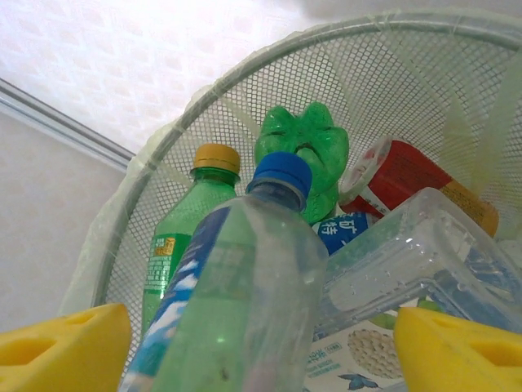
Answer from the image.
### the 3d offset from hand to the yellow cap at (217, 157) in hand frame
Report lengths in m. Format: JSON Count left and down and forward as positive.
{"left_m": 0.027, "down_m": -0.015, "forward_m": 0.111}

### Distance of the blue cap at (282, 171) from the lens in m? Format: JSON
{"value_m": 0.148}

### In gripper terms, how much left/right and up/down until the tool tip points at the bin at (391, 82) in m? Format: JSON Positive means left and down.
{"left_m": -0.072, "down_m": -0.056}

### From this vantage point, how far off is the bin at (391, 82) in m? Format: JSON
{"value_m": 0.179}

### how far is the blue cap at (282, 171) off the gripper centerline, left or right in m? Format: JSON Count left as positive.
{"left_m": -0.009}

